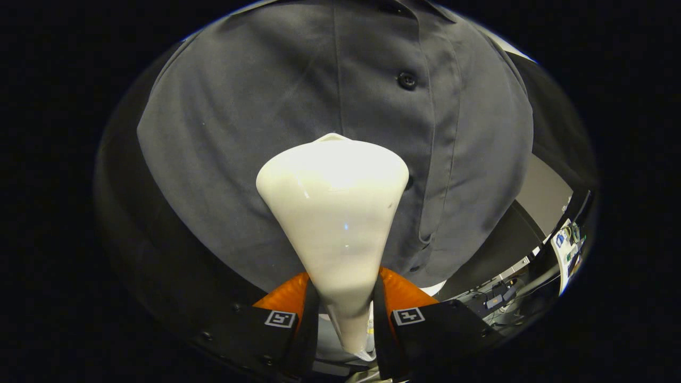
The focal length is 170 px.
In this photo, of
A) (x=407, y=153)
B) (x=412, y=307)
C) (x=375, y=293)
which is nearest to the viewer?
(x=412, y=307)

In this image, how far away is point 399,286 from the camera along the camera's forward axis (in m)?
0.099

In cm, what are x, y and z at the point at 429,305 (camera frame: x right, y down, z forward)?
(4.2, 6.1, 6.4)

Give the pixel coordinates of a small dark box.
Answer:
(495,302)

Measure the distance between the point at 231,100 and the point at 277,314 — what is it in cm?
15.8

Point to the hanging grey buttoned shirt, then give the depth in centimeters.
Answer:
(266, 106), 9.7 centimeters

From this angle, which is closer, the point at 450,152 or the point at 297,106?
the point at 297,106

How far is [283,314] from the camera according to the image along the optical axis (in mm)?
61

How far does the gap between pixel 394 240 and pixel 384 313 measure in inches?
4.32

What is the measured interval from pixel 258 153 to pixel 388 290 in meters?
0.141

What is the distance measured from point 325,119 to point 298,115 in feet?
0.063

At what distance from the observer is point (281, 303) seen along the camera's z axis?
0.258ft

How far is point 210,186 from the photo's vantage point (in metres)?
0.121

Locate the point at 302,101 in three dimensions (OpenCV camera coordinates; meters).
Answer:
(-0.029, -0.076, 0.100)

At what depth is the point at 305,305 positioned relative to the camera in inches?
3.14

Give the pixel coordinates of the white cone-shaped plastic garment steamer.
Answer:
(335, 213)

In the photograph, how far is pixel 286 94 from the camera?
9.5cm

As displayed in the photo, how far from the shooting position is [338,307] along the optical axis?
0.102 metres

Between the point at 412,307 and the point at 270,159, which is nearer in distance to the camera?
the point at 412,307

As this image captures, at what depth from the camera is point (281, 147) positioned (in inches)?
4.48
